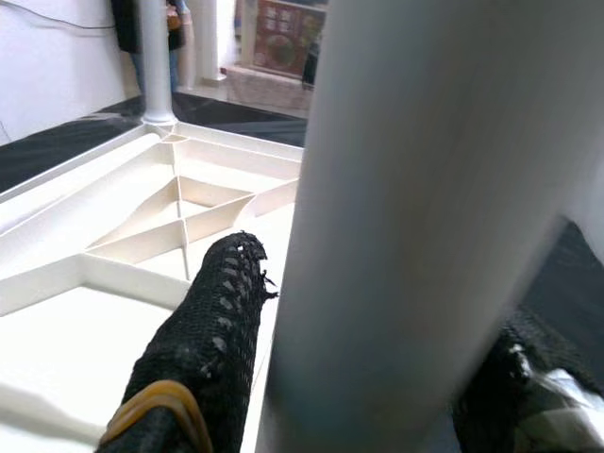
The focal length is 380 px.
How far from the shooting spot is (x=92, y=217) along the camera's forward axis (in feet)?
1.295

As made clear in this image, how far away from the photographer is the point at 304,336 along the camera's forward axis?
6.2 centimetres

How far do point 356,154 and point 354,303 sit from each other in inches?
0.88

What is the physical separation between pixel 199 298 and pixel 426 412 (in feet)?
0.139

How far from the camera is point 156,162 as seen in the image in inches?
20.57

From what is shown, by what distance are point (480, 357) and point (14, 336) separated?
0.316 metres

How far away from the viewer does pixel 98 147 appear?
0.466 meters

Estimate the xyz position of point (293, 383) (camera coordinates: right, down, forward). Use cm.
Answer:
(-0.2, 2.8, 6.6)

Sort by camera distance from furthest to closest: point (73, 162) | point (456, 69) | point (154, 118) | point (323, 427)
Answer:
point (154, 118)
point (73, 162)
point (323, 427)
point (456, 69)

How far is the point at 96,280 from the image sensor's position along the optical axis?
0.308 meters

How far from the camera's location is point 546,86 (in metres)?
0.042

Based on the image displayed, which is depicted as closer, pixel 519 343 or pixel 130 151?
pixel 519 343

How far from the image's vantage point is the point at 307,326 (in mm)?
61

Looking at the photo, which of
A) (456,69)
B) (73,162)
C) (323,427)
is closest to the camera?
(456,69)

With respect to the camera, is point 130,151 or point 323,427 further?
point 130,151

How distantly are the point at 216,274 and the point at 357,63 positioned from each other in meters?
0.046

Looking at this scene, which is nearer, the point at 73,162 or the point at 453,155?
the point at 453,155

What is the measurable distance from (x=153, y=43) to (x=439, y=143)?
1.960 ft

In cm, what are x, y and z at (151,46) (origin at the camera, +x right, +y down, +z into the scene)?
(-22.1, -25.1, 54.2)

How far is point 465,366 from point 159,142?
21.55 inches

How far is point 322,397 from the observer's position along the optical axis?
6.3 cm

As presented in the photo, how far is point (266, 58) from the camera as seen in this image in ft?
3.679

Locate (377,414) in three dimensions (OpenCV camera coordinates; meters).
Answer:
(0.011, 0.031, 0.061)
